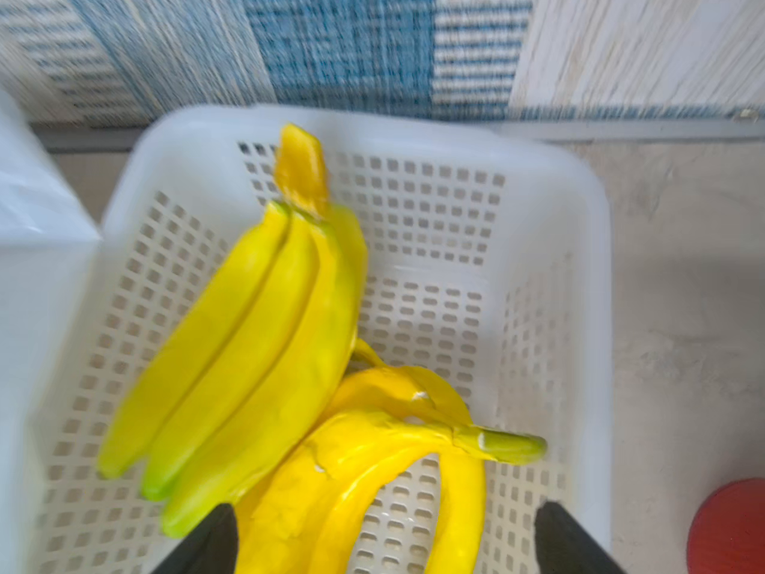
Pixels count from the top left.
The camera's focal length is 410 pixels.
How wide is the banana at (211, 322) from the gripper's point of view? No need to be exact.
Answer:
3cm
